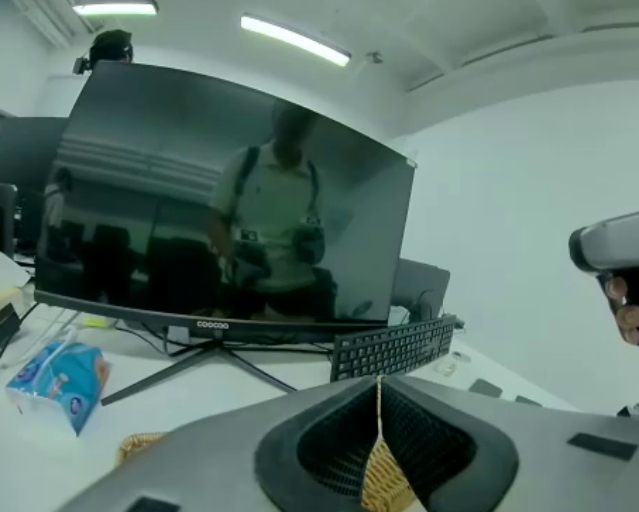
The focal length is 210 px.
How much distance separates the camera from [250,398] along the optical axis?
29.5 centimetres

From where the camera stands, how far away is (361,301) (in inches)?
14.78

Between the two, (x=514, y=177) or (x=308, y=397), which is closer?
(x=308, y=397)

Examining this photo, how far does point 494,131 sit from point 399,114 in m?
1.912

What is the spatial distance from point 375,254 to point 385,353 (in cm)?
19.0

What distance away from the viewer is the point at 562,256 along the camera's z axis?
26.77 inches

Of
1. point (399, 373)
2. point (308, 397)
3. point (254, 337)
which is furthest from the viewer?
point (254, 337)

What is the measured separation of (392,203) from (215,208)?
29.8cm

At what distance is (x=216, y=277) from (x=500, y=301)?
143.1cm

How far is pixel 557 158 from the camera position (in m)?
0.747

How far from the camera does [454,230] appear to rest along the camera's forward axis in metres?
1.439

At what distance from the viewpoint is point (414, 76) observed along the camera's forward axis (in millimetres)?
2469

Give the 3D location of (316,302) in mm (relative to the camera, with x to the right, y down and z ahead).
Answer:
(-6, 76, 347)

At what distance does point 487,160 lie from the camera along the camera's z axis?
126.6cm

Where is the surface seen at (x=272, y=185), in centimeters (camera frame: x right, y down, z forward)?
(-7.0, -10.2, 31.2)

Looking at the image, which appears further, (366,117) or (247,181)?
(366,117)

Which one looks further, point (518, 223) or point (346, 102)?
point (346, 102)

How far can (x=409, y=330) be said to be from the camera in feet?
1.307

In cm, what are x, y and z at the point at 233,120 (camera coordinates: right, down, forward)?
(-13.1, -19.3, 28.5)

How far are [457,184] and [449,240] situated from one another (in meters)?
0.517

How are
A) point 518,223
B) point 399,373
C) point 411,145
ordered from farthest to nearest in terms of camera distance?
point 411,145
point 518,223
point 399,373

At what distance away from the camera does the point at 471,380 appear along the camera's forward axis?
1.277ft

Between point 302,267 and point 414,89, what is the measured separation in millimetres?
3613
